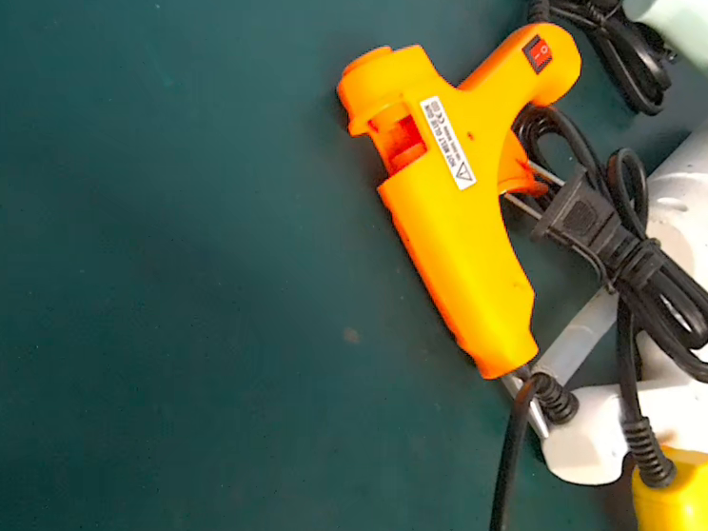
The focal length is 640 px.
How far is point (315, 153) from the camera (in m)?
0.186
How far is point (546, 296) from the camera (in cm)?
22.5
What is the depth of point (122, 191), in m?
0.154
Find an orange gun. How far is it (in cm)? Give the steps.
Position in the image: (441, 129)
Edges: (461, 87), (505, 373)
Span in the image = sqrt((505 - 461)**2 + (373 - 87)**2) = 289 px
True span ~ 8.1 cm
Depth = focal length * true span / span in the image = 640 * 8.1 / 289 = 17.9 cm
